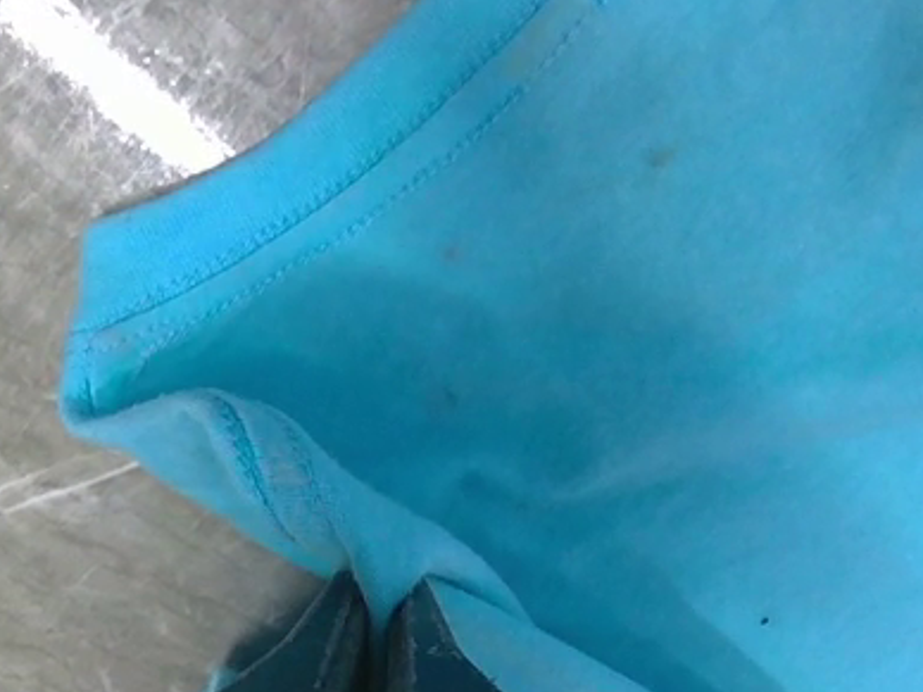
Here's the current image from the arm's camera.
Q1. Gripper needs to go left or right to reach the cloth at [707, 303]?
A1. Right

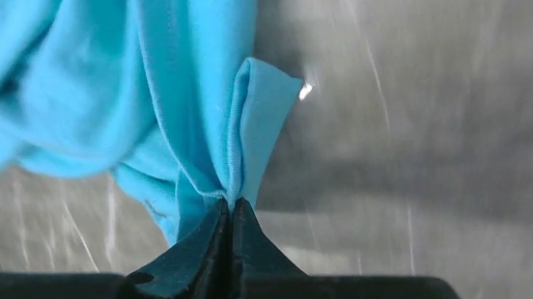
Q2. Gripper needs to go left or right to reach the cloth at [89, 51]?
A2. Left

